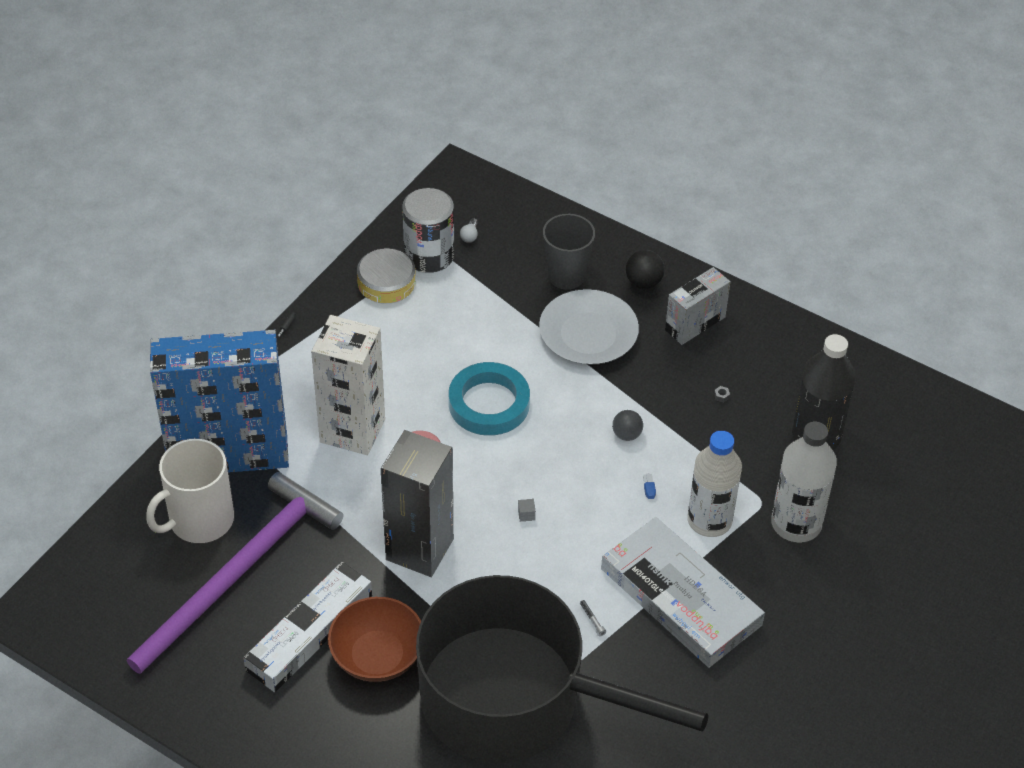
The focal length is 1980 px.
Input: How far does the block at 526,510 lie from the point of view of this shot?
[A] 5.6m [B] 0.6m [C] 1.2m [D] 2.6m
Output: D
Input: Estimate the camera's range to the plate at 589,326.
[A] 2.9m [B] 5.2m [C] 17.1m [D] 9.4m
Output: A
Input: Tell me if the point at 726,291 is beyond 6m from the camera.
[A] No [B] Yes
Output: A
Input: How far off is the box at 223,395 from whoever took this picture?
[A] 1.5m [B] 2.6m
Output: B
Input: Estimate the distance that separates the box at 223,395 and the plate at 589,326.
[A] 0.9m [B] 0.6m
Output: B
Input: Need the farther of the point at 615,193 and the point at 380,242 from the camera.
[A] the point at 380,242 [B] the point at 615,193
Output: B
